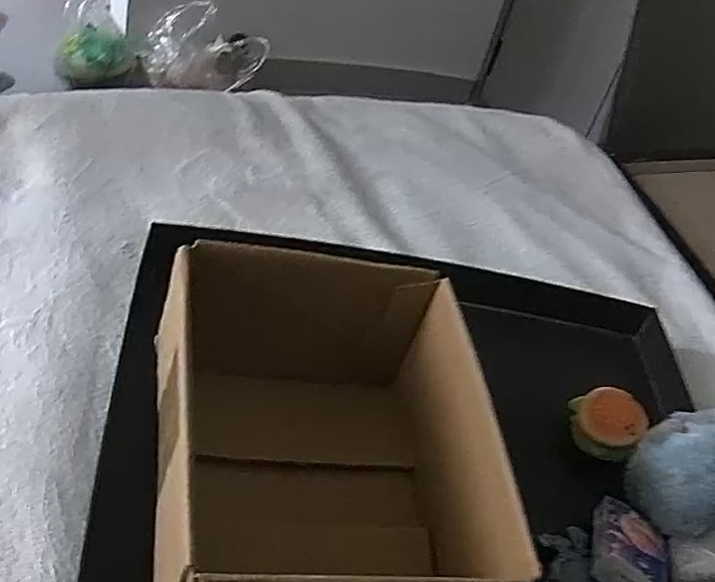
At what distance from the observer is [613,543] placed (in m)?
0.375

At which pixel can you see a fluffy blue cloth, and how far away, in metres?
(692,469), 0.386 metres

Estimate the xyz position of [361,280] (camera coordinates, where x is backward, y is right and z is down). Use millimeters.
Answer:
(-395, 2, -5)

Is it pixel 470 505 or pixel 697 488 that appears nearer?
pixel 470 505

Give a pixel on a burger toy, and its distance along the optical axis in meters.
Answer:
(607,421), 0.455 meters

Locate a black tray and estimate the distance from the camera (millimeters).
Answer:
(107, 575), 304 millimeters

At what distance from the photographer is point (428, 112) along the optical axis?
76.1cm

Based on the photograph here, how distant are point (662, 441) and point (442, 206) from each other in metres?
0.296

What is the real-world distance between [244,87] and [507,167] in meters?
0.975

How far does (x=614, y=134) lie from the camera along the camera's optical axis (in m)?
0.856

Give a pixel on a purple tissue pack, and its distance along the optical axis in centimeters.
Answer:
[632,552], 37.4 centimeters

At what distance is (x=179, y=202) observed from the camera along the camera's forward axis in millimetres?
559

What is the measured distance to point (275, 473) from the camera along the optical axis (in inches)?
14.83

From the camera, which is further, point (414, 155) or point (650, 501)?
point (414, 155)

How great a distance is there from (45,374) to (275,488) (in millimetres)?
150

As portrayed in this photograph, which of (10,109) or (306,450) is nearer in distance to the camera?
(306,450)

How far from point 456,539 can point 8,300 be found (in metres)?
0.310

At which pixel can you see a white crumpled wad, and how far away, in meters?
[700,565], 0.393 meters

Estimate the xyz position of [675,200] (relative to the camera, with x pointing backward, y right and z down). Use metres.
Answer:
(-0.794, 0.362, -0.115)

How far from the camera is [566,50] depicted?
1.540m

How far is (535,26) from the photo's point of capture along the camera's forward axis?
5.344ft

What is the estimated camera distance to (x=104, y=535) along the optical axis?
318 millimetres
